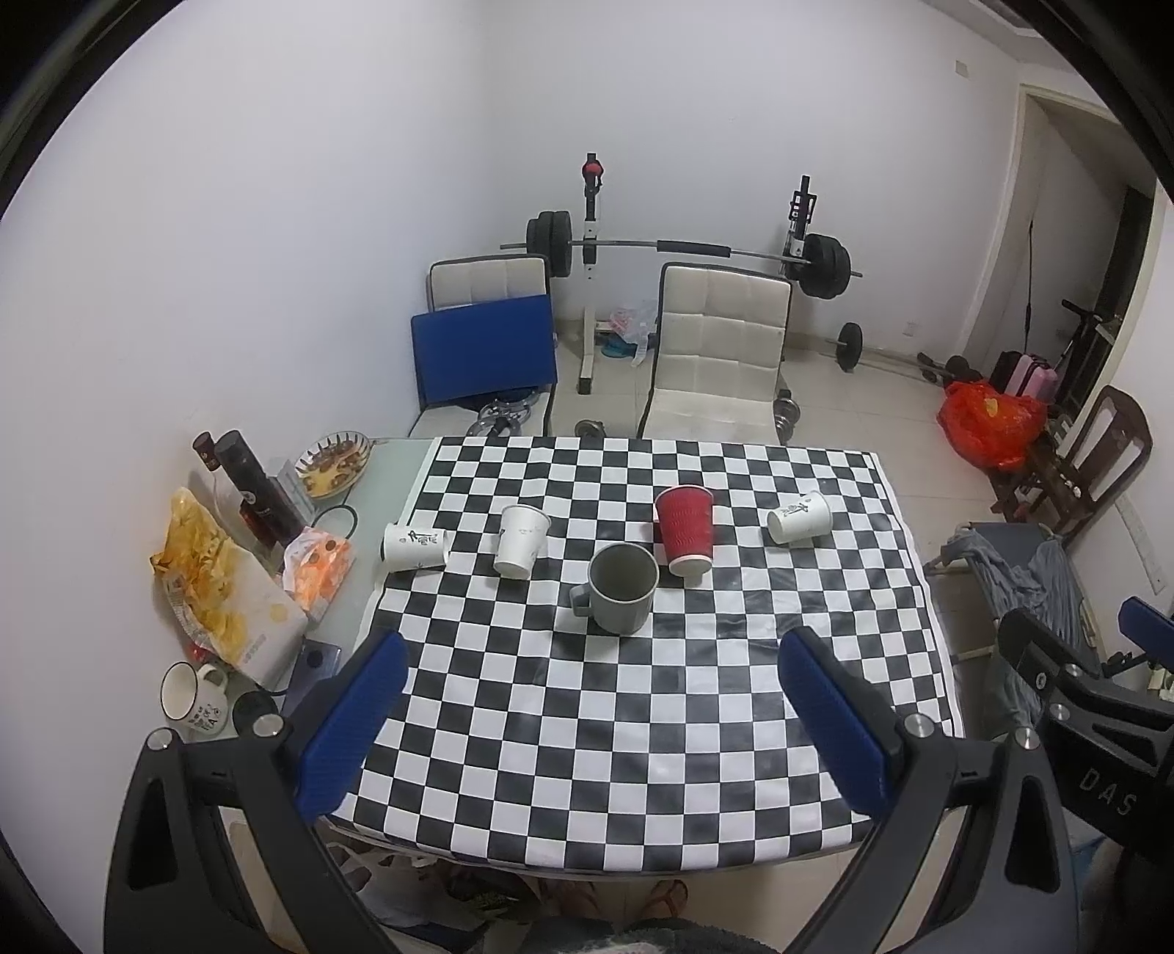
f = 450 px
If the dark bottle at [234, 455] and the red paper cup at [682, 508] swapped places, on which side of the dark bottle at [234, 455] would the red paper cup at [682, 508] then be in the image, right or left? left
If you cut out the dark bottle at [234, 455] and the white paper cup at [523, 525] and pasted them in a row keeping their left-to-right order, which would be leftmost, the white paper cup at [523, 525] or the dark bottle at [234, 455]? the dark bottle
